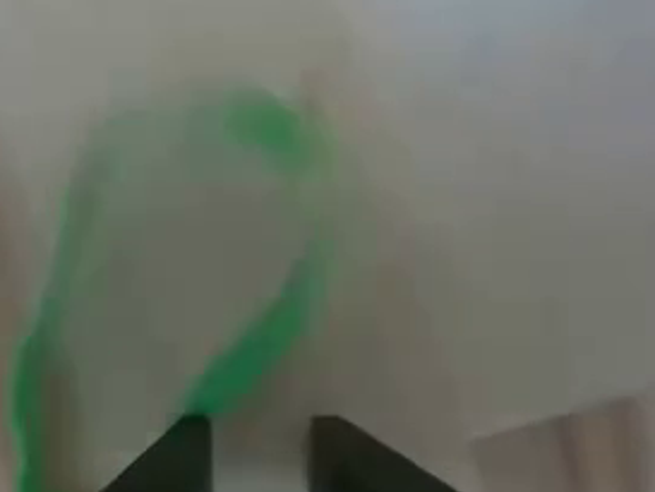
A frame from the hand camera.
how far away is the point at <548, 229> from the camera in this shot
Use centimetres. A rough figure will do. Answer in JSON.
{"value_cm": 11}

Distance from the point at <622, 20> to the point at <20, 190>? Use centimetres. A rough figure will do. Answer in JSON.
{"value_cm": 8}

I'm checking: the point at <20, 190> further than 6 centimetres from the camera? Answer in JSON.
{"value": true}

